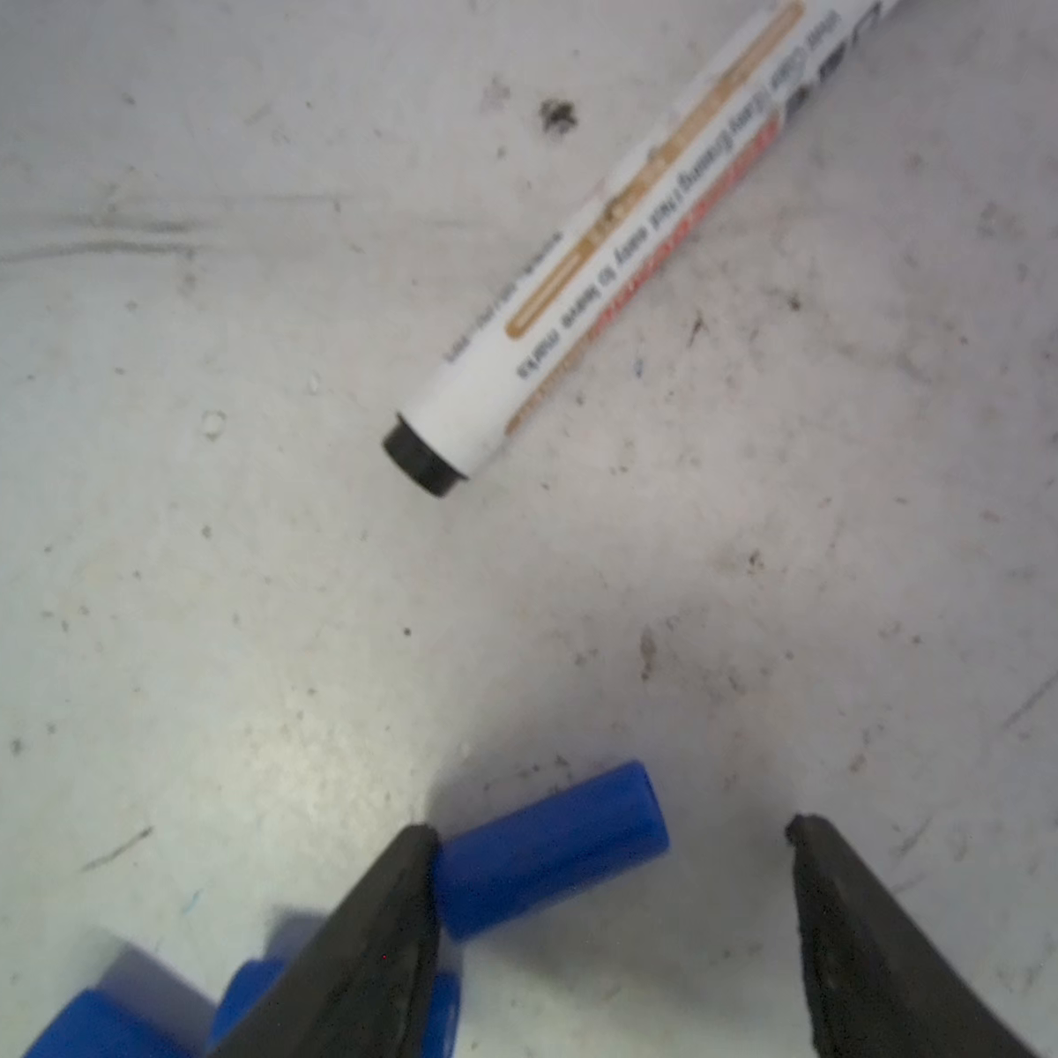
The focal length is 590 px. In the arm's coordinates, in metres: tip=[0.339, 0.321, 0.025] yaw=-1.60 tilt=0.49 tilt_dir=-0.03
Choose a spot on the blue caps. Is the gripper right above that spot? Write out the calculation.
Blue caps: pixel (550, 847)
Where the gripper would land: (605, 850)
Gap right in the picture ≈ -0.008 m
Gap up in the picture ≈ 0.003 m
Picture right, in the arm's axes = (cos(yaw), sin(yaw)) = (cos(-1.60), sin(-1.60)) = (-0.029, -1.000)
Picture up, in the arm's axes = (-sin(yaw), cos(yaw)) = (1.000, -0.029)
Move = gap right × picture right + gap up × picture up = -0.008 × (-0.029, -1.000) + 0.003 × (1.000, -0.029) = (0.003, 0.008) m
Goal = tip + move = (0.339, 0.321) + (0.003, 0.008) = (0.342, 0.329) m
Distance to move = √(0.003² + 0.008²) = 0.009 m
Lined up (within 0.02 m)? 0.009 < 0.02, so yes
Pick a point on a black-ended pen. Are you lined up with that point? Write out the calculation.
Black-ended pen: pixel (601, 248)
Where the gripper would land: (605, 850)
Gap right in the picture ≈ 0.000 m
Gap up in the picture ≈ 0.085 m
Picture right, in the arm's axes = (cos(yaw), sin(yaw)) = (cos(-1.60), sin(-1.60)) = (-0.029, -1.000)
Picture up, in the arm's axes = (-sin(yaw), cos(yaw)) = (1.000, -0.029)
Move = gap right × picture right + gap up × picture up = 0.000 × (-0.029, -1.000) + 0.085 × (1.000, -0.029) = (0.085, -0.002) m
Goal = tip + move = (0.339, 0.321) + (0.085, -0.002) = (0.424, 0.319) m
Distance to move = √(0.085² + (-0.002)²) = 0.085 m
Lined up (within 0.02 m)? 0.085 ≥ 0.02, so no
